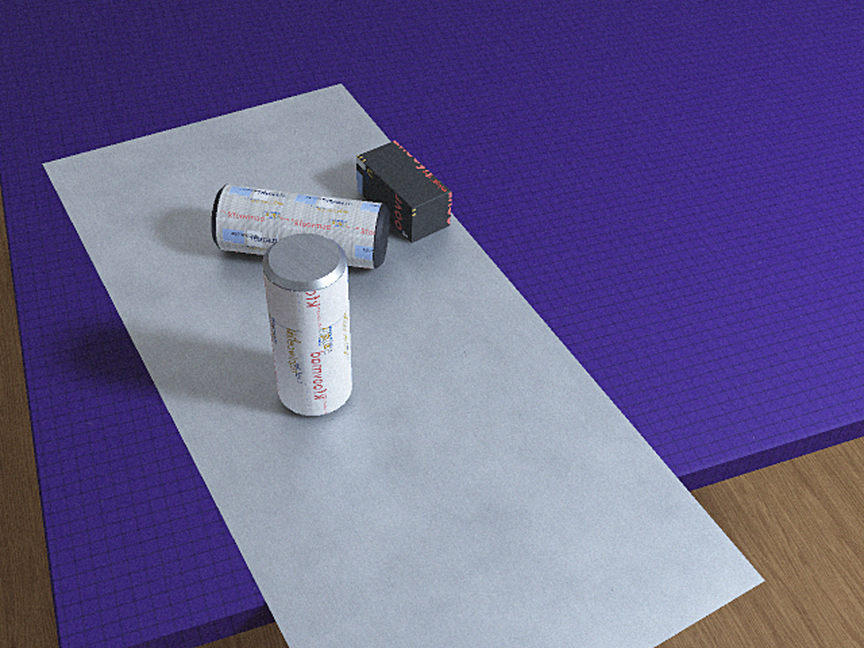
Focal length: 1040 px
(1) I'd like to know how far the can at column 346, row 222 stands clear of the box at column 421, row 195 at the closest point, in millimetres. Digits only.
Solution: 14
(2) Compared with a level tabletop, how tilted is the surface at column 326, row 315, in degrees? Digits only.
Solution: 90
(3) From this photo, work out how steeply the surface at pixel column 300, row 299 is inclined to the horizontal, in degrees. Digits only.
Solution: 90
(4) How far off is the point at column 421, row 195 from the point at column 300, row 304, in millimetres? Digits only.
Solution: 232
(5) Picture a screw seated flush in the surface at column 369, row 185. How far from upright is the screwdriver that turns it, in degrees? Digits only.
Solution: 90
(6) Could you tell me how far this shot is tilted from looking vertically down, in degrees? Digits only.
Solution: 43
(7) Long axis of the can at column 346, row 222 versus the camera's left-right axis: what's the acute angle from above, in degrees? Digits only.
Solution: 8
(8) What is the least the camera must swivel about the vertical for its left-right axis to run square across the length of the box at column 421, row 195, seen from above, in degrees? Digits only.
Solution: 38
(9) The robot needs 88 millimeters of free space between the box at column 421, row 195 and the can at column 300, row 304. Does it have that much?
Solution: Yes.
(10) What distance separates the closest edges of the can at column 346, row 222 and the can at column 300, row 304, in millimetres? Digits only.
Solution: 91
